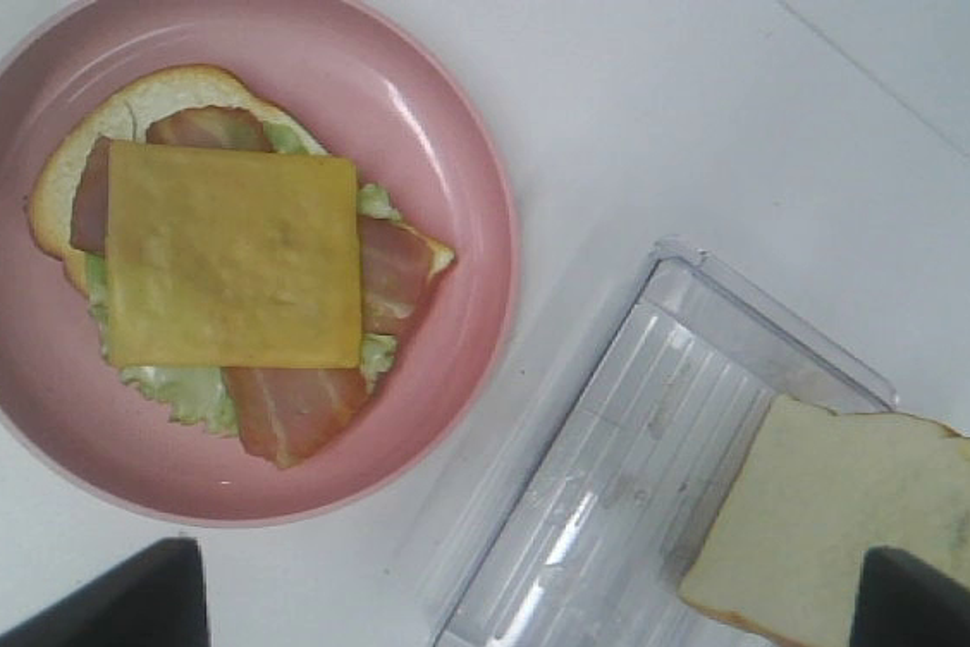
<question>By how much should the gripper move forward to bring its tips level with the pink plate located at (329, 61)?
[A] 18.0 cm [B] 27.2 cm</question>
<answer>B</answer>
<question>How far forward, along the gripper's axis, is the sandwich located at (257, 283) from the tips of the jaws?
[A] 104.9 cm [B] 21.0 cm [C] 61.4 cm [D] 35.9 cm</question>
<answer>B</answer>
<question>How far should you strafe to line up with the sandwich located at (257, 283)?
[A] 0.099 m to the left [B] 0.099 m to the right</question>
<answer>A</answer>
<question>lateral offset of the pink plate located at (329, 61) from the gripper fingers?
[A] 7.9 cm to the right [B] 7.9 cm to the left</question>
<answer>B</answer>
